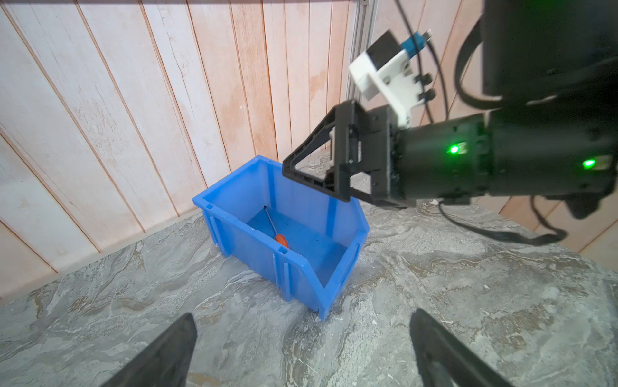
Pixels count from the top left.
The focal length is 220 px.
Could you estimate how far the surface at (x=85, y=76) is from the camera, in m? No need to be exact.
~0.32 meters
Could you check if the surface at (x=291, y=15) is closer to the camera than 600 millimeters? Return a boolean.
true
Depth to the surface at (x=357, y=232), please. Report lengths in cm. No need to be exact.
~36 centimeters
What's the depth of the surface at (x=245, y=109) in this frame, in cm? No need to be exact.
~49 centimeters
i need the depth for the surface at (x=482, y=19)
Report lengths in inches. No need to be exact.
~5 inches
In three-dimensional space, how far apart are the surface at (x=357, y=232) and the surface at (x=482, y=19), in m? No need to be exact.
~0.28 meters
